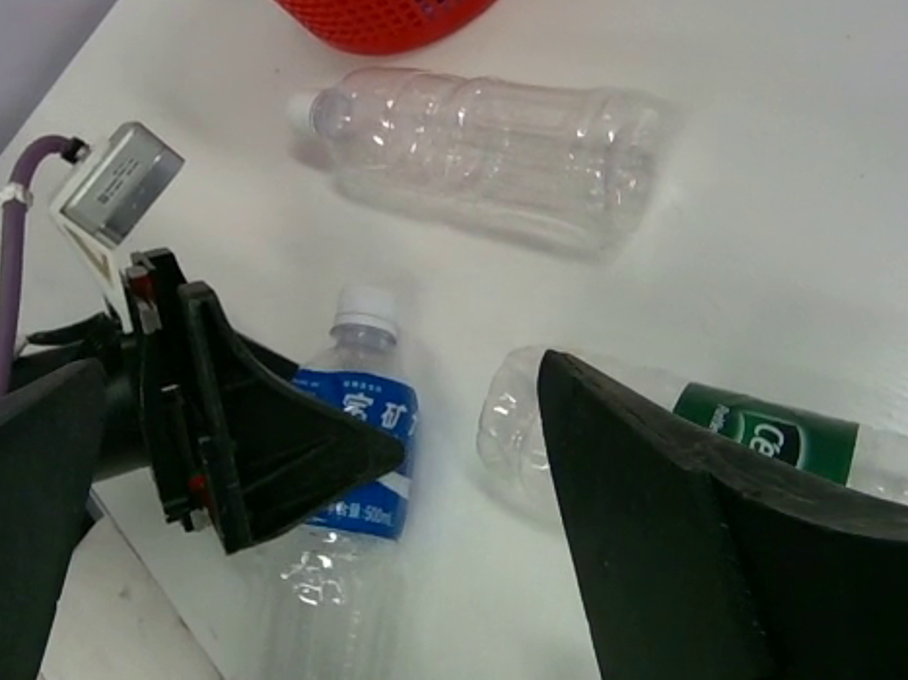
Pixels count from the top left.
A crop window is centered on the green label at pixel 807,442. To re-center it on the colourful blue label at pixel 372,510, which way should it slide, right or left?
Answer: Left.
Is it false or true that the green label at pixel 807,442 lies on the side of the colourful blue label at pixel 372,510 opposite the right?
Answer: False.
